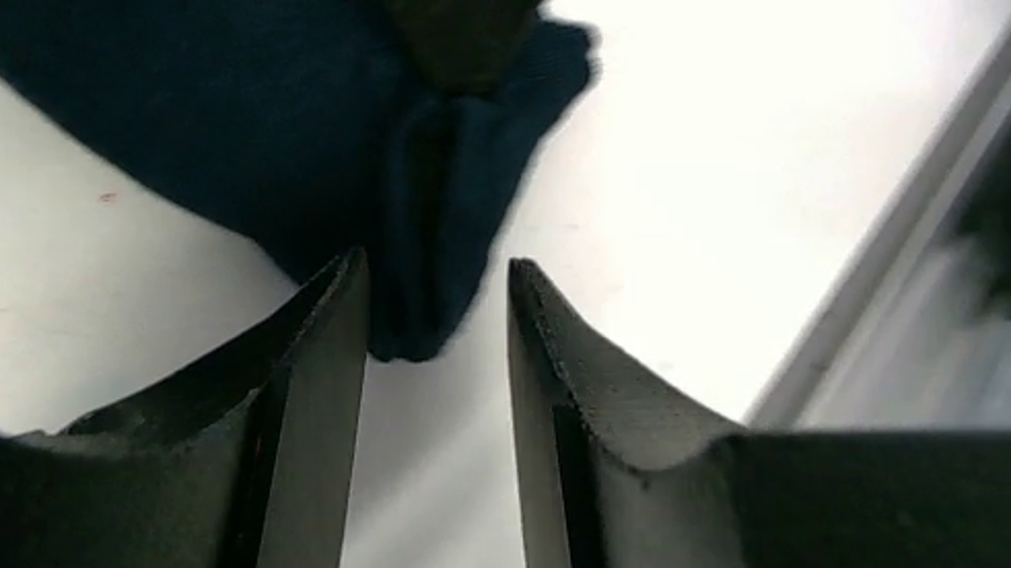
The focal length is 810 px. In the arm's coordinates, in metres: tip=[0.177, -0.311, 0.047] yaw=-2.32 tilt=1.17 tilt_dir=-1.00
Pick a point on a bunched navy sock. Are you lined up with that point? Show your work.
Bunched navy sock: at (163, 29)
Going straight down, the gripper lands at: (372, 284)
Error right in the image ≈ -0.048 m
Error up in the image ≈ 0.048 m
Image right, in the arm's axes = (cos(yaw), sin(yaw)) = (cos(-2.32), sin(-2.32)) = (-0.681, -0.732)
Image up, in the arm's axes = (-sin(yaw), cos(yaw)) = (0.732, -0.681)
Move = error right · image right + error up · image up = -0.048 · (-0.681, -0.732) + 0.048 · (0.732, -0.681) = (0.068, 0.002) m
Goal = tip + move = (0.177, -0.311) + (0.068, 0.002) = (0.245, -0.309) m
Distance to move = √(0.068² + 0.002²) = 0.068 m
Lined up (within 0.02 m)? 0.068 ≥ 0.02, so no
